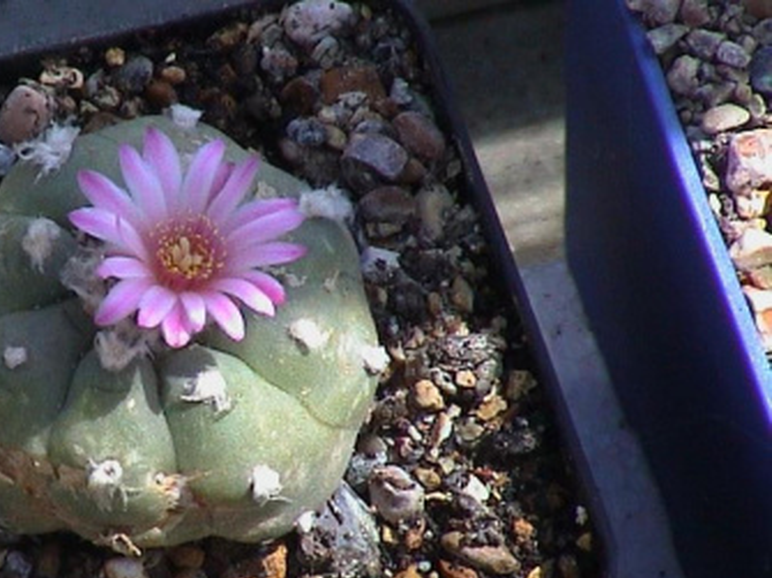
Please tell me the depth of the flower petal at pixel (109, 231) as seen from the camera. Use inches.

10.9 inches.

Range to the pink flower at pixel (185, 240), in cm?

28.6 centimeters.

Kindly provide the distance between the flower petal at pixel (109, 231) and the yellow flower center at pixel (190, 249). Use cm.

1.2 centimeters.

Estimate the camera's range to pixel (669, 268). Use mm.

333 millimeters.

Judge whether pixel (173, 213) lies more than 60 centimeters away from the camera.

No.

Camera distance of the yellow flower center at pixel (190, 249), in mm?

286 millimeters.

